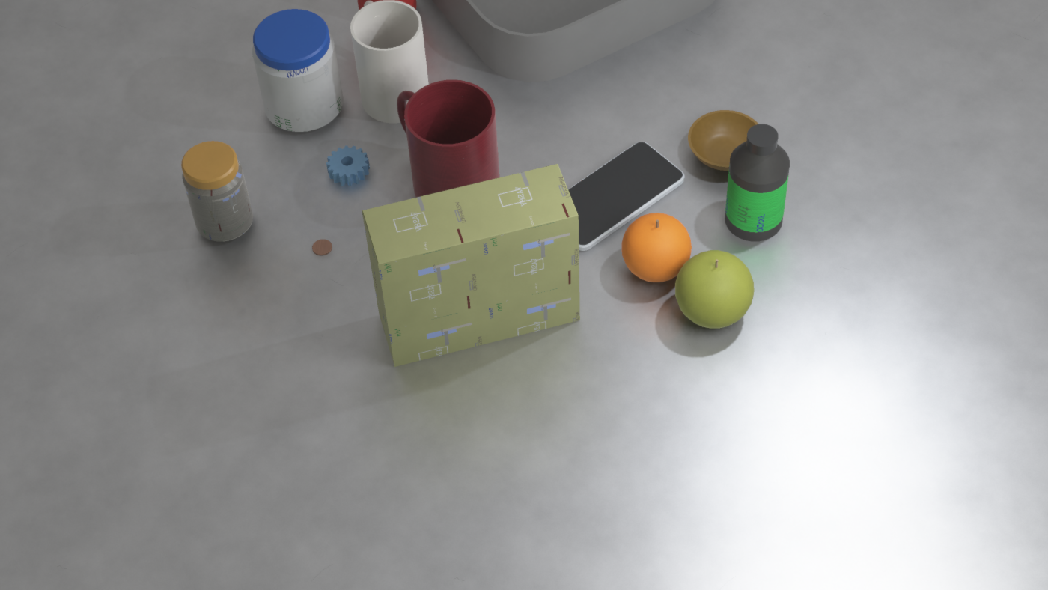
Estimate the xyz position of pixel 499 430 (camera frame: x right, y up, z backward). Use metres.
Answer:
(-0.023, -0.128, -1.681)

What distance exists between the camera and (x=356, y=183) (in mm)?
1872

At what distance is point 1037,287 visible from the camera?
1761mm

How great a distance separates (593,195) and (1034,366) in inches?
18.57

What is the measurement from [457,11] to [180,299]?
0.460m

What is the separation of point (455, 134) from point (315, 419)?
358 mm

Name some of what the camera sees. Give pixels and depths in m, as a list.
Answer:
- coin (322, 247): 1.820 m
- phone (621, 191): 1.844 m

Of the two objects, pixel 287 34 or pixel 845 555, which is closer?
pixel 845 555

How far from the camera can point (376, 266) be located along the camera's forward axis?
162.3 cm

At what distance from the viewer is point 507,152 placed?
1893 mm

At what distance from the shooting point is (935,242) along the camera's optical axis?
5.903 ft

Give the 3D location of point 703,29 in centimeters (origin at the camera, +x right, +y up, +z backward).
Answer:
(20.1, 29.7, -199.3)

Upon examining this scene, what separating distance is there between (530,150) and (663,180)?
149 millimetres

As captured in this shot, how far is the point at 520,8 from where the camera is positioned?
201.9cm

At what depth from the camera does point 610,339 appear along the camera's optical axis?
174.1 cm

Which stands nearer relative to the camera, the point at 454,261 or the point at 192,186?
the point at 454,261

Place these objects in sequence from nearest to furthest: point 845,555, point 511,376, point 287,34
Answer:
point 845,555
point 511,376
point 287,34

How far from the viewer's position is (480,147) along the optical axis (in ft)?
5.809
